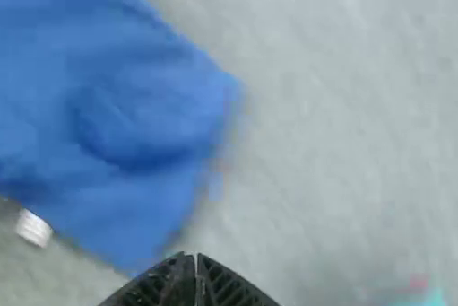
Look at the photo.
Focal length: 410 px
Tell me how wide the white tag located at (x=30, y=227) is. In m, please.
0.015 metres, roughly.

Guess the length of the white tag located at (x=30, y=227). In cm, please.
I'd guess 2.1 centimetres.

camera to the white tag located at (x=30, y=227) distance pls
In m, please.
Maybe 0.248 metres.

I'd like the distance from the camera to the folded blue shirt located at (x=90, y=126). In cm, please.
Its depth is about 25.0 centimetres.

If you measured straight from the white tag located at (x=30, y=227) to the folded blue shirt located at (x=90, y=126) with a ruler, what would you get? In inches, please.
Roughly 2.8 inches.

